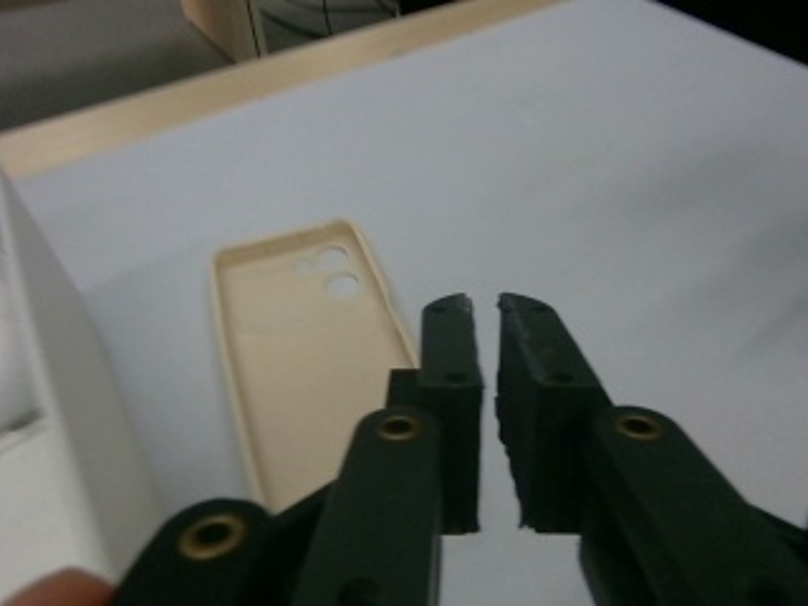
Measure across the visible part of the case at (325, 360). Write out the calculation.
Actual span ≈ 8.3 cm
Endpoints: (228, 385), (407, 340)
Span in pixels = √((407 − 228)² + (385 − 340)²) = 185 px
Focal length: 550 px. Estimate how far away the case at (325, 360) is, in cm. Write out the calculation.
Distance from the camera = focal length × actual span / span in pixels = 550 × 8.3 / 185 = 24.7 cm
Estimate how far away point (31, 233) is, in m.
0.206
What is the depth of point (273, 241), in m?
0.295
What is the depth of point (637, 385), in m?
0.256
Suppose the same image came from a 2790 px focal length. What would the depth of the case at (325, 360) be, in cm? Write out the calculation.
Distance from the camera = focal length × actual span / span in pixels = 2790 × 8.3 / 185 = 125.2 cm
